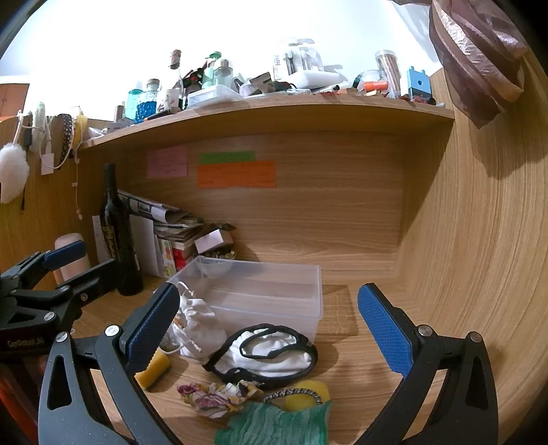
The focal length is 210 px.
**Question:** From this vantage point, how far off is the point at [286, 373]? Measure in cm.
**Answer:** 21.1

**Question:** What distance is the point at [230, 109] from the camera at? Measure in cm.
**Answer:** 26.0

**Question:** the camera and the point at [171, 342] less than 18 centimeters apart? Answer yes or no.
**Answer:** No

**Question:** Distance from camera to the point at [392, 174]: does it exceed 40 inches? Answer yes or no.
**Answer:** No

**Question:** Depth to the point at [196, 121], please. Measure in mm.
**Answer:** 298

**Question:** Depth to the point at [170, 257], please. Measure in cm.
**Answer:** 46.4

